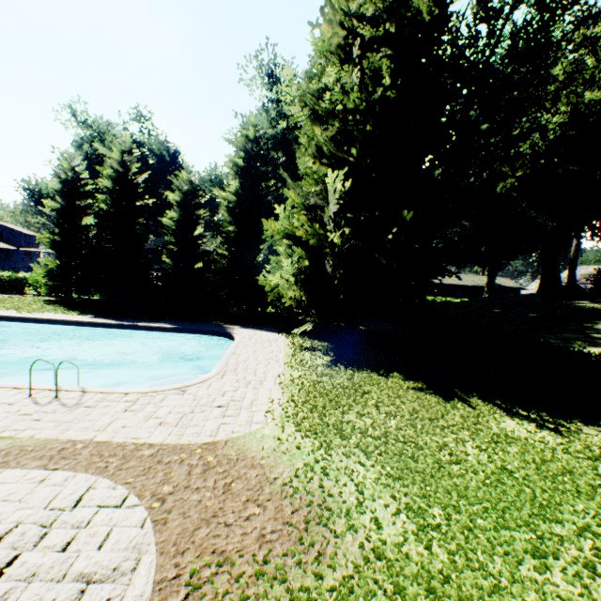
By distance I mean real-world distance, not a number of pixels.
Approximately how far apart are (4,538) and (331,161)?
16457 millimetres

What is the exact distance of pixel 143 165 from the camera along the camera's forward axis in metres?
41.1

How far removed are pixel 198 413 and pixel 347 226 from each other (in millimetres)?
11467

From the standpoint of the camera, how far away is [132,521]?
4.47 metres

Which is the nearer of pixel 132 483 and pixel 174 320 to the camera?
pixel 132 483

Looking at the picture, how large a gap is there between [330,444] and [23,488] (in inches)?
220

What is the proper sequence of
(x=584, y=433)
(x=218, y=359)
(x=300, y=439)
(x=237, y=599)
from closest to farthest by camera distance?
(x=237, y=599), (x=300, y=439), (x=584, y=433), (x=218, y=359)

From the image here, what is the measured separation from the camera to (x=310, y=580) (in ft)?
12.3

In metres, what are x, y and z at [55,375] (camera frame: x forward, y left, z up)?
(8.95, 7.29, -2.22)

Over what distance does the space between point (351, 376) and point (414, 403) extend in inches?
108

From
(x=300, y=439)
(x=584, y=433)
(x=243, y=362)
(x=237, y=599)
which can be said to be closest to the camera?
(x=237, y=599)

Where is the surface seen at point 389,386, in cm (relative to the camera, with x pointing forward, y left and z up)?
(1102, -325, -315)

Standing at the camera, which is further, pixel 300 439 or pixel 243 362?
pixel 243 362

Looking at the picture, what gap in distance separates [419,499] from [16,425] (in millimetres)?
8593

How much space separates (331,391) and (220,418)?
3871 millimetres

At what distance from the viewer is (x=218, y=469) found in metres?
5.80

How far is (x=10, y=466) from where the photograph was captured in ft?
17.8

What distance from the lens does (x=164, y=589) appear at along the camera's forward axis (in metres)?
3.58

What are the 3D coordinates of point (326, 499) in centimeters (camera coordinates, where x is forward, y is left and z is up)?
(518, -45, -342)

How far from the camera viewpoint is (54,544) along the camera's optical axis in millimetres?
4023

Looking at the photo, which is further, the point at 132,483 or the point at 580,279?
the point at 580,279

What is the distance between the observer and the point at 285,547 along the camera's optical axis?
167 inches

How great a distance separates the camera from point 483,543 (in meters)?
4.53
